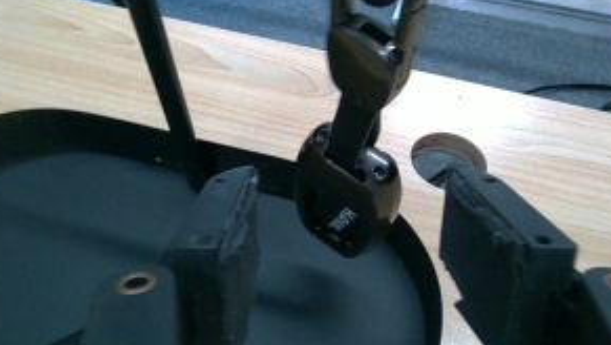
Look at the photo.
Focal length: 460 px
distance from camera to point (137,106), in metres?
0.325 meters.

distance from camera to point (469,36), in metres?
1.430 meters.

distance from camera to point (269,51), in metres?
0.365 meters.

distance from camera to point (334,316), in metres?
0.230 meters.

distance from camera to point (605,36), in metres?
1.444 meters.

